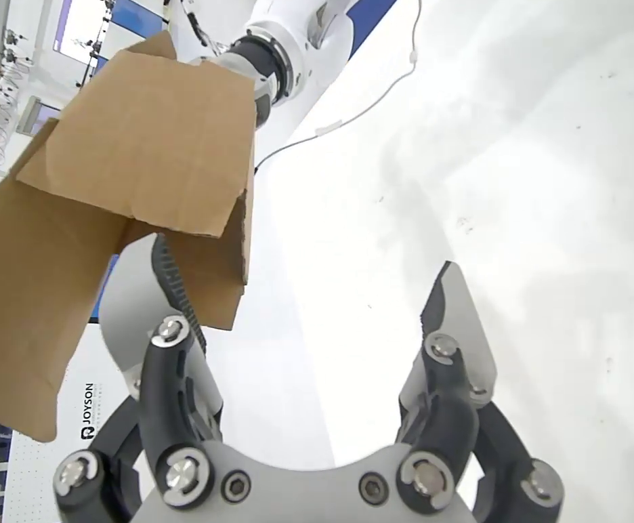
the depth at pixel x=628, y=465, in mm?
About 243 millimeters from the camera.

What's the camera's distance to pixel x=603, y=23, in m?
0.308 meters, roughly.

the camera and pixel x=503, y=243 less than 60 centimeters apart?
Yes

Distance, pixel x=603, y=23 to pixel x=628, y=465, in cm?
40.9 centimeters or so.

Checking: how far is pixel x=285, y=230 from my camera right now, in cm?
Estimated at 64.4 centimeters.

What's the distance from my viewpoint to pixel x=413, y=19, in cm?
49.8 centimeters from the camera.

